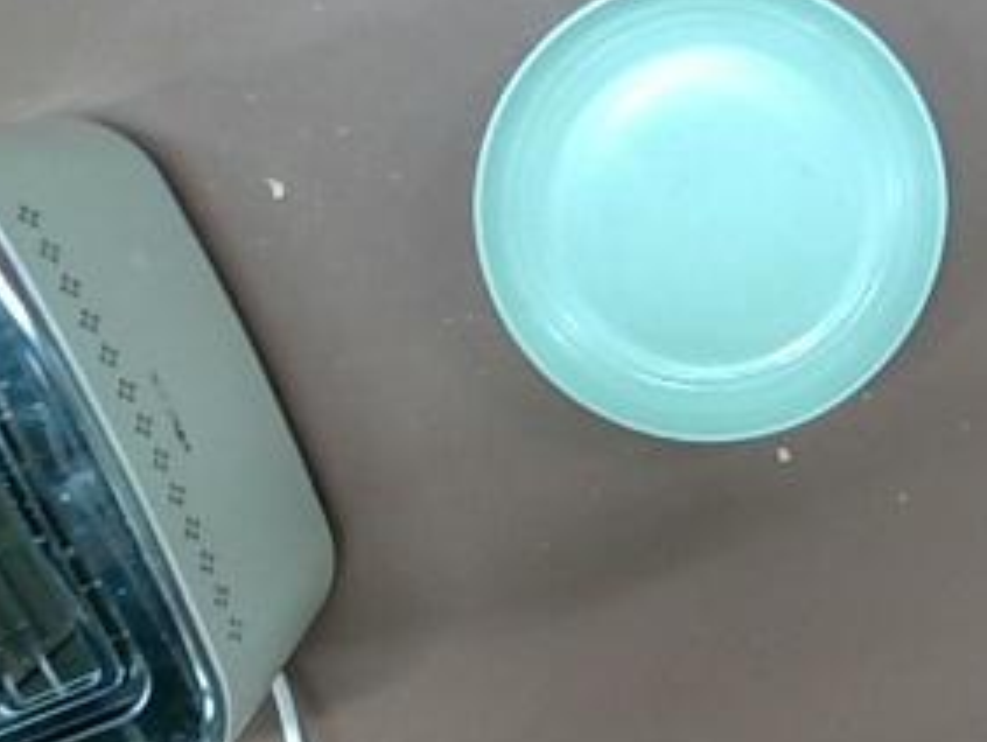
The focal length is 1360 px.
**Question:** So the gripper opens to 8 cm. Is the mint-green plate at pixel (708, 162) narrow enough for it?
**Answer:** No.

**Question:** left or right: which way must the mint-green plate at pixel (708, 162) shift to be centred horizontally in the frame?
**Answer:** Left.

